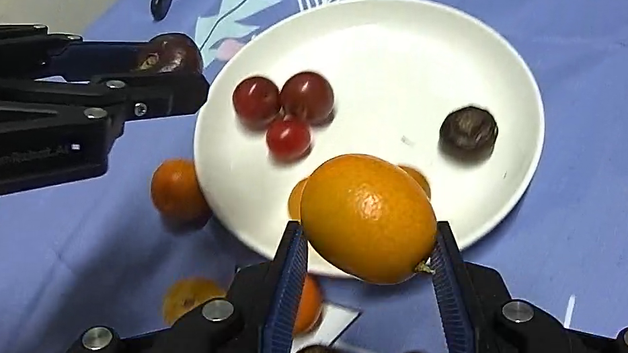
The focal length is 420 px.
**Question:** Comparing closeness to the camera, which of these claims is accurate: the small orange at (312, 303) is nearer or the smooth orange round fruit at (368, 221) is nearer?
**Answer:** the smooth orange round fruit is nearer

**Question:** After rotating the image 180 degrees, would the small orange at (312, 303) be shown lower than the smooth orange round fruit at (368, 221)?
**Answer:** no

**Question:** With two side-by-side cameras at this spot, which would have the bigger pixel offset between views: the smooth orange round fruit at (368, 221) or the small orange at (312, 303)?
**Answer:** the smooth orange round fruit

